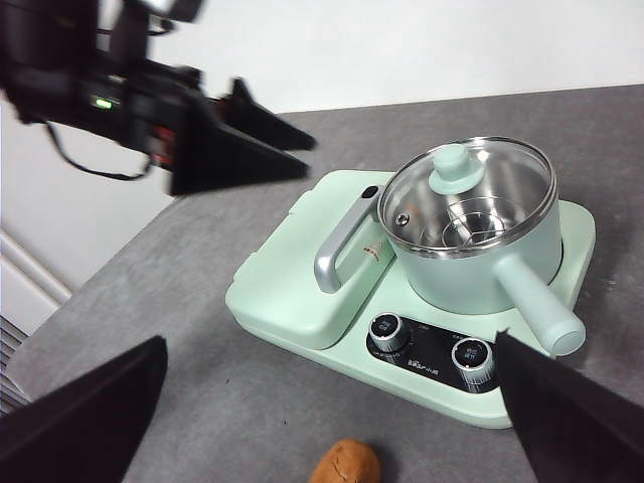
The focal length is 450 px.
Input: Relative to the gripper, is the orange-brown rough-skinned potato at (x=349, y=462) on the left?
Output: no
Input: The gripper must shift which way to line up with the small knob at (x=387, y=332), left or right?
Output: right
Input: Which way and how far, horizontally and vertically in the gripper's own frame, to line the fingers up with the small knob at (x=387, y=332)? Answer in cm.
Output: 5.4 centimeters to the right, 16.4 centimeters down
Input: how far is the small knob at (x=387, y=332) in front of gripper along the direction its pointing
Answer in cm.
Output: approximately 26.3 centimeters
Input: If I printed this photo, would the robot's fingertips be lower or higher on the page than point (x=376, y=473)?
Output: higher
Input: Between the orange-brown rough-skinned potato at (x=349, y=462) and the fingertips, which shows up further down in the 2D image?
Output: the orange-brown rough-skinned potato at (x=349, y=462)
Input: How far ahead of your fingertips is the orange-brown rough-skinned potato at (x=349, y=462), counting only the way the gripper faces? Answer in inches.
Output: approximately 7.2 inches
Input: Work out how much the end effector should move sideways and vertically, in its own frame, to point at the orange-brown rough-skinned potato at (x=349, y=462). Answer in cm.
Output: 1.6 centimeters to the right, 23.9 centimeters down
